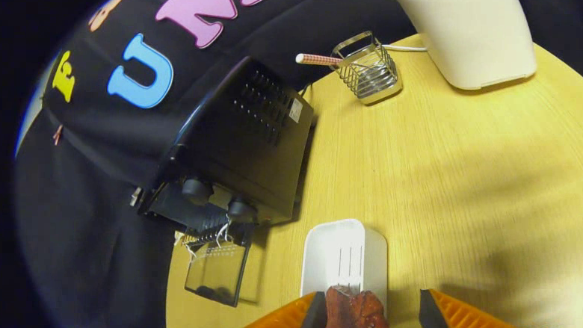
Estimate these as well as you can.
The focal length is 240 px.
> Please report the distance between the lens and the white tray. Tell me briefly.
About 0.218 meters.
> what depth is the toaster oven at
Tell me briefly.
Roughly 0.300 meters.
